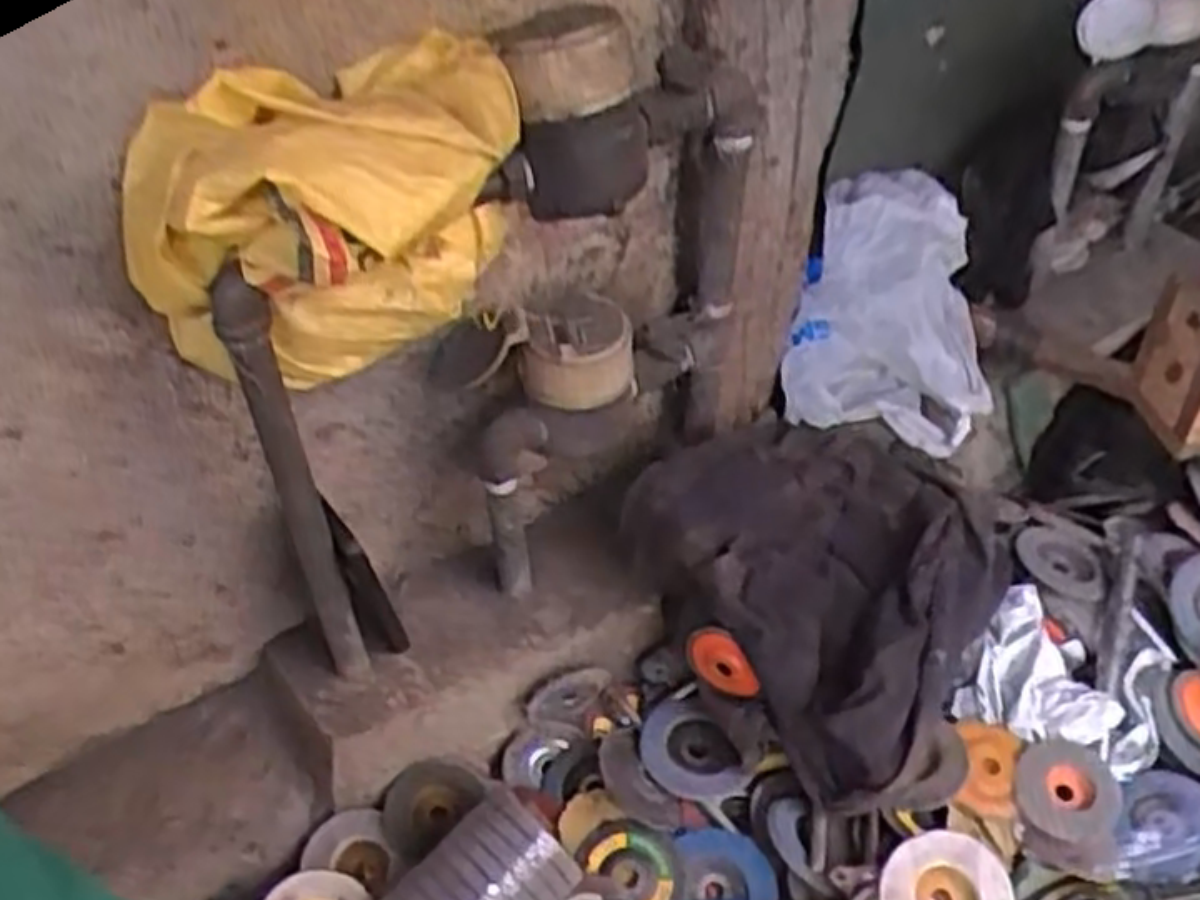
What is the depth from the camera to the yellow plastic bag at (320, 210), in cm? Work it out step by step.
Edges: (121, 213), (505, 213)
Actual size across the line of sight ≈ 23.1 cm
Size in the image = 505 - 121 = 384 px
Focal length ≈ 1220 px
Depth = focal length * actual size / size in the image = 1220 * 23.1 / 384 = 73.4 cm
